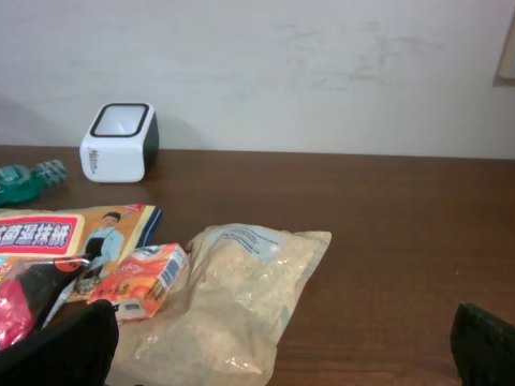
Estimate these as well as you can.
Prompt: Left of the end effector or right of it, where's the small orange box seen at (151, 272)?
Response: left

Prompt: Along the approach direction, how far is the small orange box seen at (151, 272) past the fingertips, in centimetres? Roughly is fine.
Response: 16

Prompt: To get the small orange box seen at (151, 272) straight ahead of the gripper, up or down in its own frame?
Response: down

